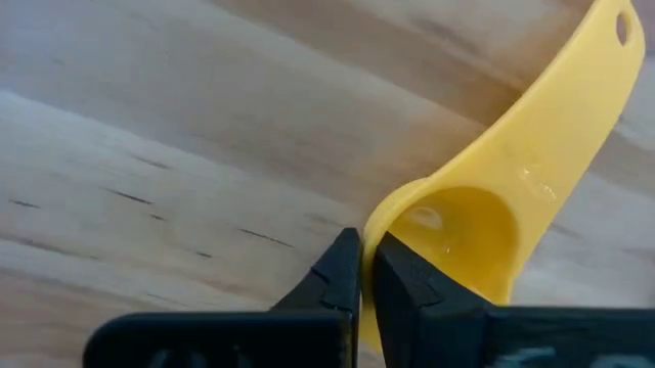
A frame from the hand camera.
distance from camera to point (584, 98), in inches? About 4.3 in.
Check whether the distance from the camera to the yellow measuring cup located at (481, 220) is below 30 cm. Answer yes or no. Yes.
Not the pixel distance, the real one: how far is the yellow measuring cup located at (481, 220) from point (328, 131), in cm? About 6.1 cm.
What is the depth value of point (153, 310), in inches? About 4.7 in.
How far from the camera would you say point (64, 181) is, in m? About 0.102 m.
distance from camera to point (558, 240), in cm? About 13.7 cm.
